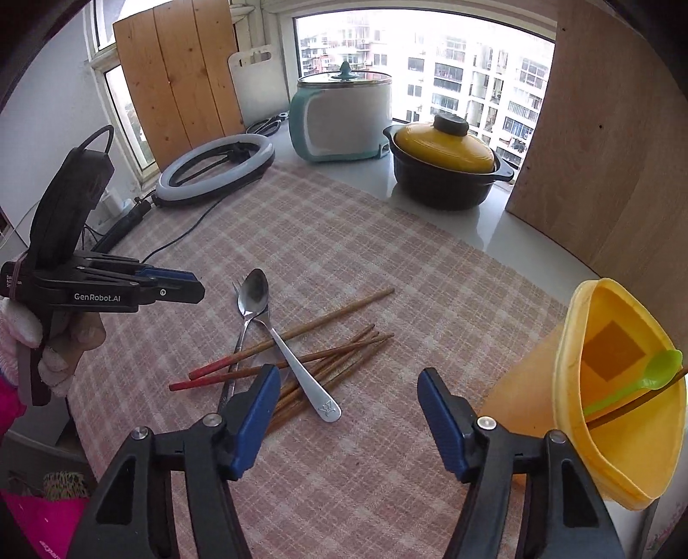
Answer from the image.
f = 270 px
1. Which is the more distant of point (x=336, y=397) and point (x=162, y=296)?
Point (x=336, y=397) is the farther one.
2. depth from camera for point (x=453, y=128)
Roughly 27.3 centimetres from the viewpoint.
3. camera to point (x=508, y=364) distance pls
Looks like 22.0 centimetres.
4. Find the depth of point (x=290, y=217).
Looks like 34.2 centimetres.
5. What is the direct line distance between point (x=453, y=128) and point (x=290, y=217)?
About 25.5 centimetres, straight-line.
